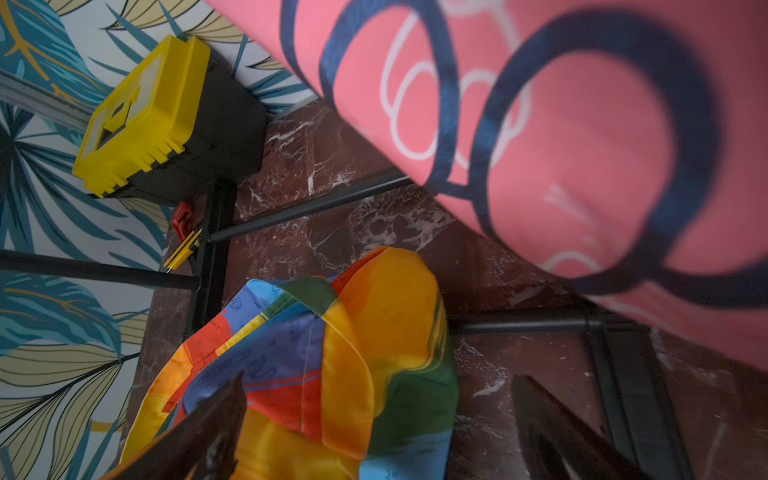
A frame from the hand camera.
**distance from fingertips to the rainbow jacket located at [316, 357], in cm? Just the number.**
4.7

